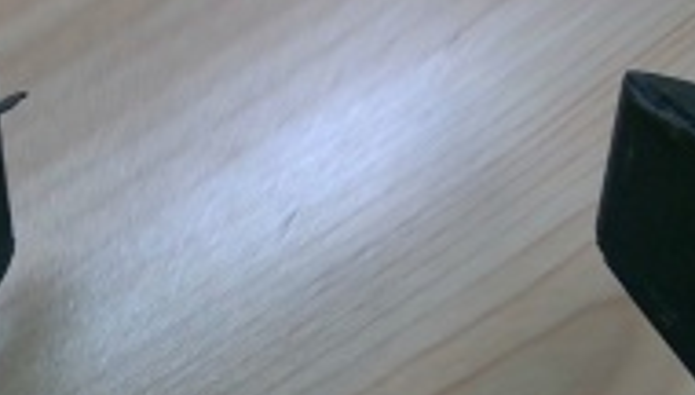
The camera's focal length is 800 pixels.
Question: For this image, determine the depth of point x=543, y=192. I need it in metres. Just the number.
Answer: 0.158

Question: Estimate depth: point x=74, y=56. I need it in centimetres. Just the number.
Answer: 14.7

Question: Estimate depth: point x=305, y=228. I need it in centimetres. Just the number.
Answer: 14.4

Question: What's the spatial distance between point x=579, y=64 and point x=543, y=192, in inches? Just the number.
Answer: 1.3

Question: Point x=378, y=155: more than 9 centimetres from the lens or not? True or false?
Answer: true

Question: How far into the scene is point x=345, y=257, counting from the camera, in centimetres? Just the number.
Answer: 14.3

